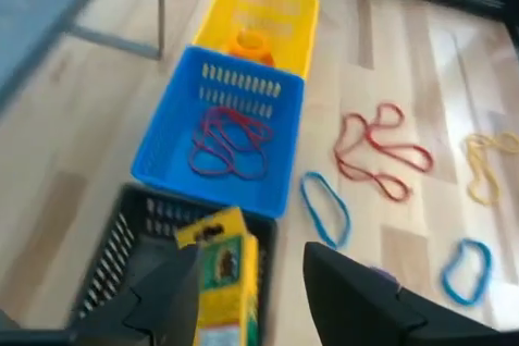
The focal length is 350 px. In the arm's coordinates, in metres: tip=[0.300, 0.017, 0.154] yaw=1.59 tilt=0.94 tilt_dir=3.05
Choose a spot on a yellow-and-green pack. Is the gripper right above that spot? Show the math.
Yellow-and-green pack: pixel (224, 283)
Where the gripper would land: (213, 338)
Offset right in the image ~ 0.007 m
Offset up in the image ~ 0.034 m
Image right, in the arm's axes = (cos(yaw), sin(yaw)) = (cos(1.59), sin(1.59)) = (-0.019, 1.000)
Image up, in the arm's axes = (-sin(yaw), cos(yaw)) = (-1.000, -0.019)
Move = offset right * image right + offset up * image up = 0.007 * (-0.019, 1.000) + 0.034 * (-1.000, -0.019) = (-0.034, 0.006) m
Target = tip + move = (0.300, 0.017) + (-0.034, 0.006) = (0.266, 0.023) m
Length of the move = sqrt((-0.034)**2 + 0.006**2) = 0.035 m
Lined up (within 0.02 m)? 0.035 >= 0.02, so no
